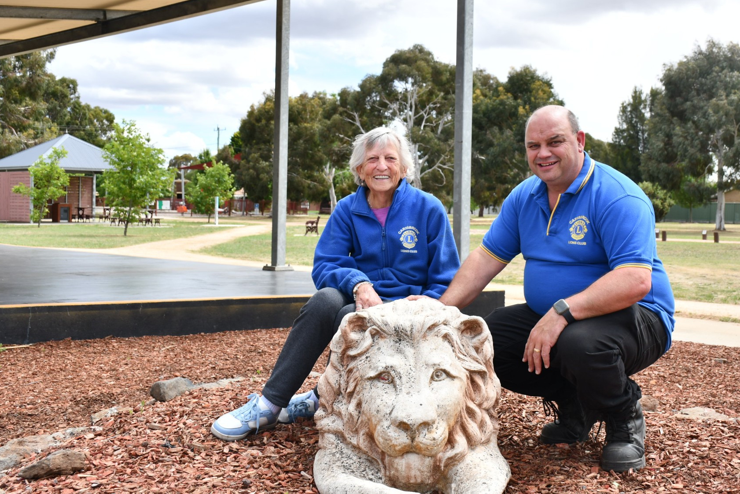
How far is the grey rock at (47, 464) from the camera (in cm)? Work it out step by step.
Edges: (18, 473), (85, 463)
True span: about 25.2 cm
Span in the image = sqrt((85 - 18)^2 + (473 - 463)^2) = 68 px
Focal length: about 750 px
Depth = focal length * true span / span in the image = 750 * 25.2 / 68 = 277.9 cm
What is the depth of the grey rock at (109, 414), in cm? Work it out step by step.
Edges: (90, 420), (132, 407)
True span: about 21.8 cm
Span in the image = sqrt((132 - 90)^2 + (420 - 407)^2) = 44 px
Depth = focal length * true span / span in the image = 750 * 21.8 / 44 = 371.6 cm
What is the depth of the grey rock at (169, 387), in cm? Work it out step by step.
Edges: (150, 393), (194, 384)
True span: about 23.3 cm
Span in the image = sqrt((194 - 150)^2 + (393 - 384)^2) = 45 px
Depth = focal length * true span / span in the image = 750 * 23.3 / 45 = 388.3 cm
